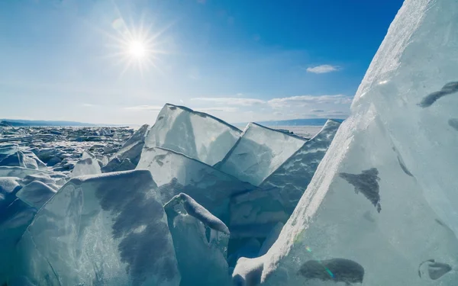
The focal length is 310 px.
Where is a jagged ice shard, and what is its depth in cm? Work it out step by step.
Location: (191, 179)
Edges: (141, 158), (249, 190)
Size in pixels = sqrt((249 - 141)^2 + (190 - 158)^2) = 113 px
Real size ≈ 90.0 cm
Depth = focal length * real size / size in pixels = 310 * 90.0 / 113 = 246.9 cm
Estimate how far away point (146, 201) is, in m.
1.75
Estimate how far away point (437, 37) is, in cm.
123.0
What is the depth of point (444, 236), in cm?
125.2
